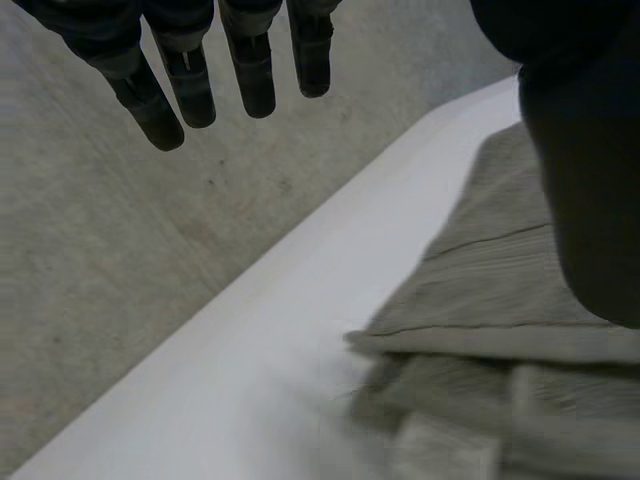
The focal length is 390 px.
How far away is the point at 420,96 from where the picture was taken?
0.915 metres

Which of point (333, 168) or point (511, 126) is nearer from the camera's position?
point (511, 126)

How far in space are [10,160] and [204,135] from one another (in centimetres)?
26.0

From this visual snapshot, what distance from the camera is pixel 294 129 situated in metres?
0.730

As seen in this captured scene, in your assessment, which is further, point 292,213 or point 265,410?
point 292,213

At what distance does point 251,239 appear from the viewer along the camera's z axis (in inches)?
26.62

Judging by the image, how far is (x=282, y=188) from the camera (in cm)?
71.2

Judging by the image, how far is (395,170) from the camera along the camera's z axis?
662 millimetres

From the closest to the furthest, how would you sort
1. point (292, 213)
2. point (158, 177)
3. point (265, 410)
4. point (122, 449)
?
point (265, 410)
point (122, 449)
point (158, 177)
point (292, 213)

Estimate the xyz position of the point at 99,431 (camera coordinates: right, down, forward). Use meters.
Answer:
(-0.257, 0.219, 0.452)

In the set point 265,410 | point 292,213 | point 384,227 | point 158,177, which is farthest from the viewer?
point 292,213

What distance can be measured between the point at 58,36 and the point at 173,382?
491mm

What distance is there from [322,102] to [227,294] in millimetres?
416

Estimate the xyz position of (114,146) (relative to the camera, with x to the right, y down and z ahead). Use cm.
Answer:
(-30.0, -14.1, 56.7)

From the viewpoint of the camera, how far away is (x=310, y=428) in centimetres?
25.3

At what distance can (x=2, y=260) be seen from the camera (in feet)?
1.621

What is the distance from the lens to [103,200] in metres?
0.557

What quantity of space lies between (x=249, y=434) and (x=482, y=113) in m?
0.597

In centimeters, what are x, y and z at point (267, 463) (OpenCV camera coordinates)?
(-3.4, 14.0, 24.8)

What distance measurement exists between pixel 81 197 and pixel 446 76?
849 mm

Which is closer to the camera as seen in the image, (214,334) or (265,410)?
(265,410)

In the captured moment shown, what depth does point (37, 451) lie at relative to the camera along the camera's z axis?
1.658ft

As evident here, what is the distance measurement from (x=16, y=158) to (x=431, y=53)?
2.841 ft
